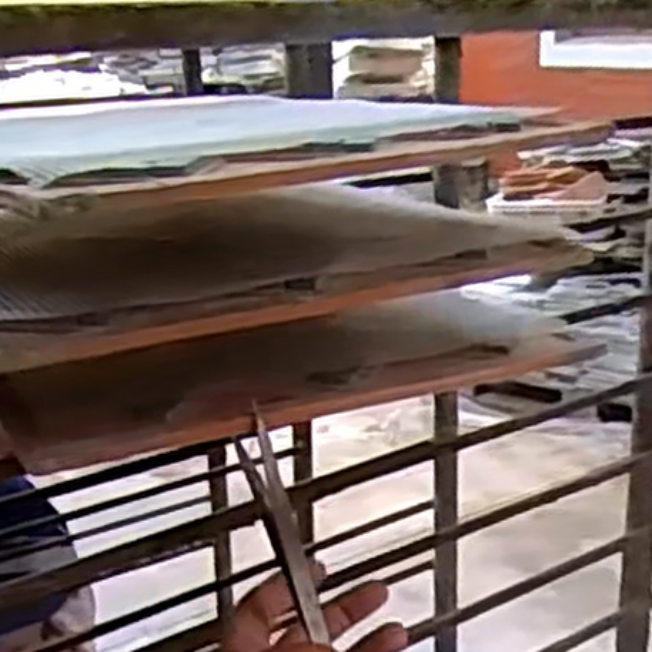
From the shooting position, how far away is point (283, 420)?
0.49 meters

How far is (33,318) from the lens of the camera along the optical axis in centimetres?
42.4

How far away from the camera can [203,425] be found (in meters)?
0.48

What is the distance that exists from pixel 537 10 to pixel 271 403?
10.09 inches

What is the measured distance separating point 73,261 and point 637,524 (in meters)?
0.45

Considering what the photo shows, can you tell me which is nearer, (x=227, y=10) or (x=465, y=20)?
(x=227, y=10)

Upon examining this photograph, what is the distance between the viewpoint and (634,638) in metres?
0.81

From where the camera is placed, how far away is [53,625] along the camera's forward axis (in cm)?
118.0

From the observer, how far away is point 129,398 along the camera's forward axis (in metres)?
0.49

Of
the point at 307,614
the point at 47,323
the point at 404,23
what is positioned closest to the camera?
the point at 47,323

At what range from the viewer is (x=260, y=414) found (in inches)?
19.10

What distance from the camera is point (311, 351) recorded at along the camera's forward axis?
0.55 m

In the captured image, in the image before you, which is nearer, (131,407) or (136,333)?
(136,333)

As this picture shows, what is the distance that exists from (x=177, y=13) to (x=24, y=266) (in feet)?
0.50

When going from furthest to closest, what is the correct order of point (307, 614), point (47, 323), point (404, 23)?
point (404, 23)
point (307, 614)
point (47, 323)

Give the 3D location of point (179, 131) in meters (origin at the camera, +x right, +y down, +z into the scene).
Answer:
(-0.072, -0.094, 0.542)

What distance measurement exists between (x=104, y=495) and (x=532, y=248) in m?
0.85

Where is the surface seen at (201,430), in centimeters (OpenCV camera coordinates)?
(-5.4, 4.5, 47.8)

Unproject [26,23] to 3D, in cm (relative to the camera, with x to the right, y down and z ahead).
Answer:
(-11.3, -11.4, 41.8)

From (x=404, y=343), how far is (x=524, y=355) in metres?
0.06

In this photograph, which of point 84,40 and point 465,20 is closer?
point 84,40

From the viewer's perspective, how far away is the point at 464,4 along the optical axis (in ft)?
1.85

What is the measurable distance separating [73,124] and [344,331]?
0.560 ft
